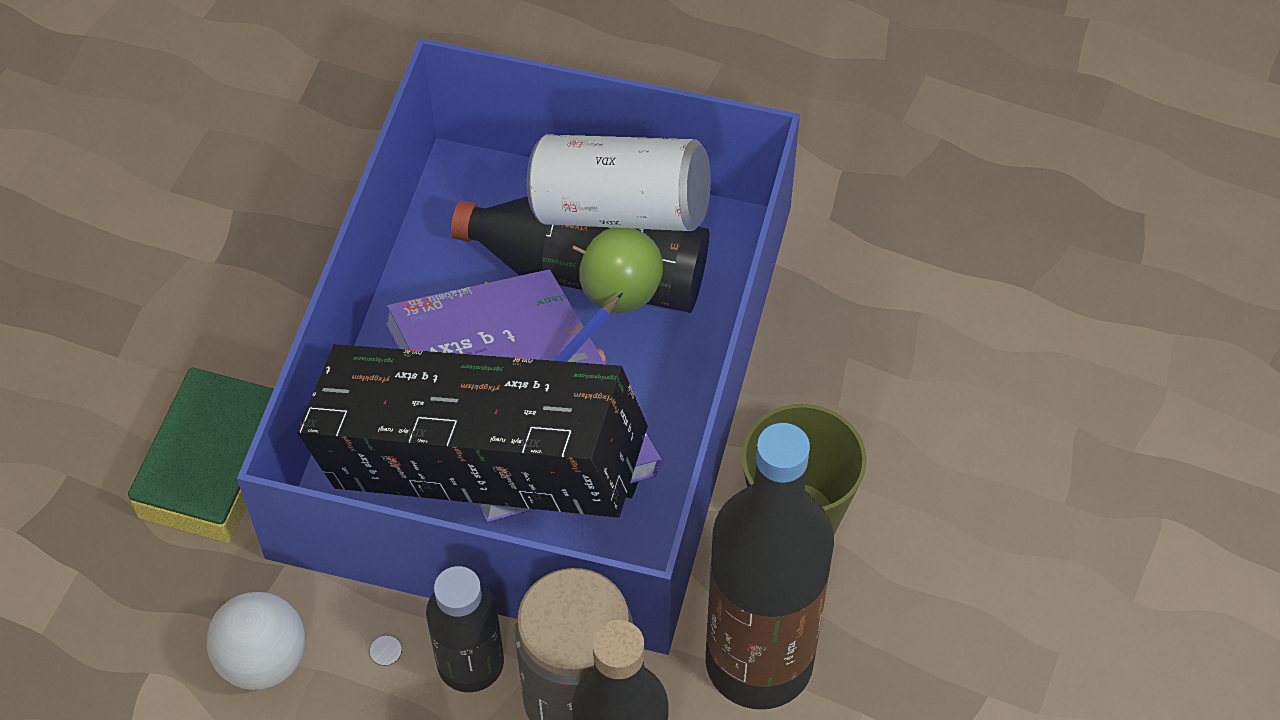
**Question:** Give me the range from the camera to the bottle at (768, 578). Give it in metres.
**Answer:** 1.3 m.

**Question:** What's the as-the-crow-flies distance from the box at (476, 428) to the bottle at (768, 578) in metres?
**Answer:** 0.2 m.

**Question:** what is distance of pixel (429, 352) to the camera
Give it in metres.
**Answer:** 1.4 m.

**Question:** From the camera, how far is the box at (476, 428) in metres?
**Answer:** 1.3 m.

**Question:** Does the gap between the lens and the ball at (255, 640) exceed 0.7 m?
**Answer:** Yes.

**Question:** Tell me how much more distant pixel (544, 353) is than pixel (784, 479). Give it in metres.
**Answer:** 0.3 m.

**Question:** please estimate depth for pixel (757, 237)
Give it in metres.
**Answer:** 1.6 m.

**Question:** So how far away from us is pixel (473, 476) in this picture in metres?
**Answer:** 1.4 m.

